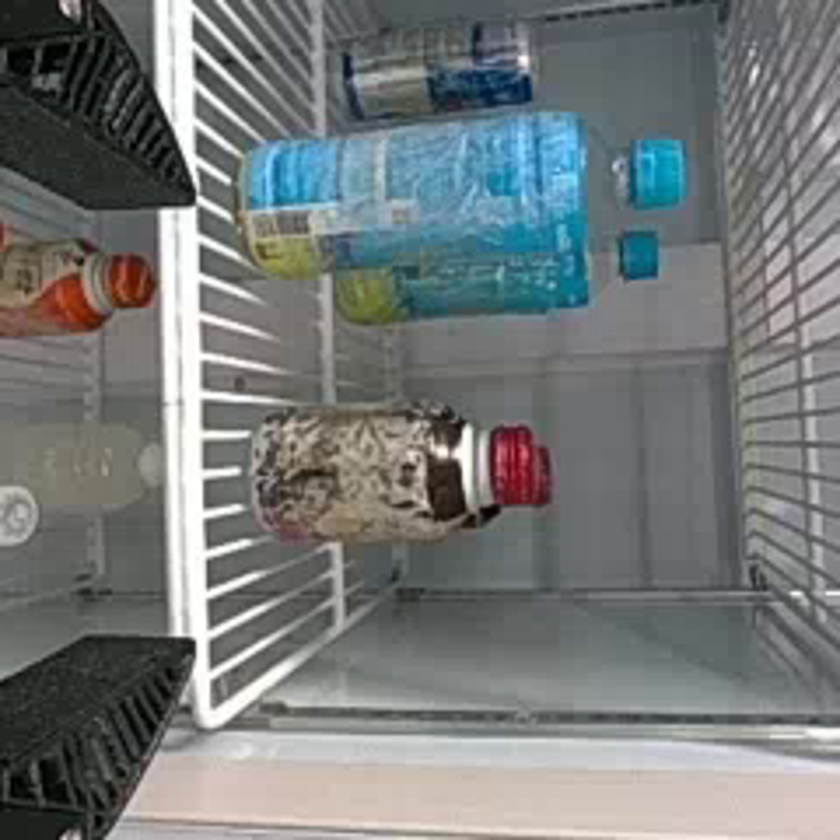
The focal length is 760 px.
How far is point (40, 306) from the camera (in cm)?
52.3
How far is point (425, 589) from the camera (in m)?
0.616
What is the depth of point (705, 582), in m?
0.610
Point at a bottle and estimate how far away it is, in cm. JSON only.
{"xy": [372, 474], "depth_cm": 33.8}
